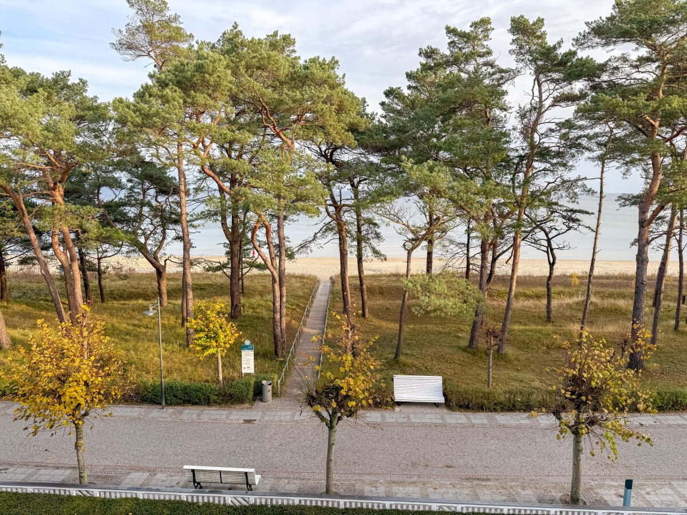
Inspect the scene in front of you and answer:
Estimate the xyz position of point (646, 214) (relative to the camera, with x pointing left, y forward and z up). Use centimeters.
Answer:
(-1189, 1753, 167)

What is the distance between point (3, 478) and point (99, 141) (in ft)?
38.9

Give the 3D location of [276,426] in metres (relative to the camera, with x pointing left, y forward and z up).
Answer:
(2.05, 13.73, -5.20)

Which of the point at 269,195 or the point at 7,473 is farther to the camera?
the point at 269,195

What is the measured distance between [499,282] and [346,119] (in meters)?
26.2

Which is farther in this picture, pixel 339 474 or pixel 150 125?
pixel 150 125

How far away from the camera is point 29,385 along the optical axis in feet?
31.0

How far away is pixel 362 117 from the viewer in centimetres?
2141

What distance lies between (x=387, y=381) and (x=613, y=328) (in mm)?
14745

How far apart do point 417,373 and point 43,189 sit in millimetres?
17757

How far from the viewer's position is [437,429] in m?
13.6

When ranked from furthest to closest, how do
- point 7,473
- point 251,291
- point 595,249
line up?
1. point 251,291
2. point 595,249
3. point 7,473

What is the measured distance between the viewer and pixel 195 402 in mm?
15102

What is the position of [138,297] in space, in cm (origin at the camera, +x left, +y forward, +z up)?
(1518, 3306, -298)

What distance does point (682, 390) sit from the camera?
1462cm

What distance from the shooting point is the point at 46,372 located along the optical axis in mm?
9375

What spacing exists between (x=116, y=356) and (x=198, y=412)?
4446mm

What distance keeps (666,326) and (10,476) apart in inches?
1133

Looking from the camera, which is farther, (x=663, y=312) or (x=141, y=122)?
(x=663, y=312)

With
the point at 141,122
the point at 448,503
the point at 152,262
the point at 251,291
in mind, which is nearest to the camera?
the point at 448,503

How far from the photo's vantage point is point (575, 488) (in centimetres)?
973

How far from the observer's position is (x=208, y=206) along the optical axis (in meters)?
18.2

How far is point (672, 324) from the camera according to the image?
24.4m
